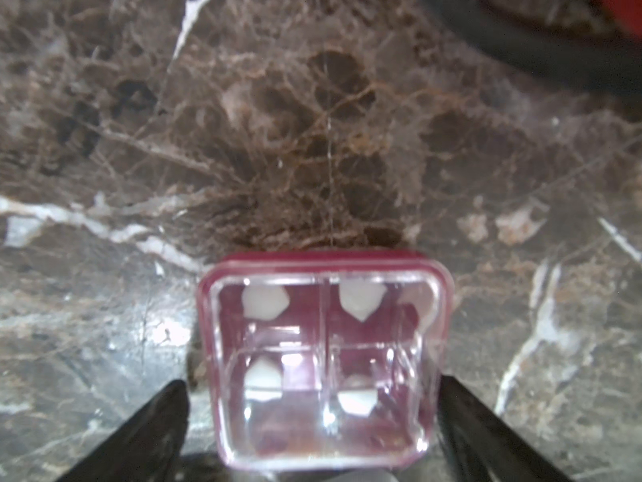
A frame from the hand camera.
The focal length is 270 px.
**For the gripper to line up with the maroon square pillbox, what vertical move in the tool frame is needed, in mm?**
up 11 mm

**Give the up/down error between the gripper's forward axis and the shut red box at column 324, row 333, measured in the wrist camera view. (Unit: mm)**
up 22 mm

